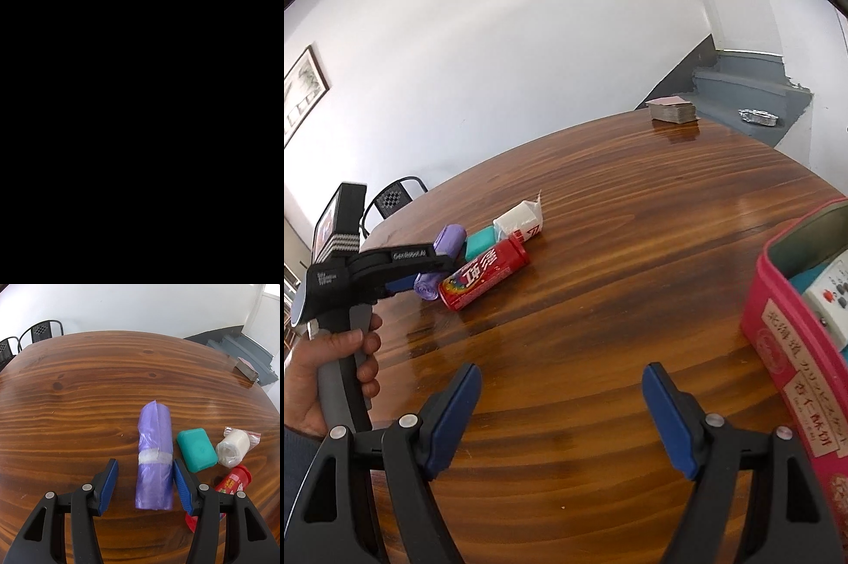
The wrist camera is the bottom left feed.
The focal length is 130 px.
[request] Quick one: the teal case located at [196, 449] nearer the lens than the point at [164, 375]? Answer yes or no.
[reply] Yes.
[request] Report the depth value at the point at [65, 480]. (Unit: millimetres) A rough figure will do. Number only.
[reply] 110
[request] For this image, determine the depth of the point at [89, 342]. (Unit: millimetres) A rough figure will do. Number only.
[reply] 307
